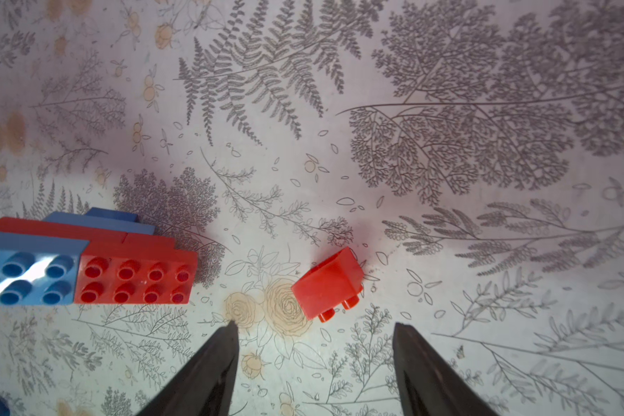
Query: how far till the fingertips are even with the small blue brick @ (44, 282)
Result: About 34 mm.
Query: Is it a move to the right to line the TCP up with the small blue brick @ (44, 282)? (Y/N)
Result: N.
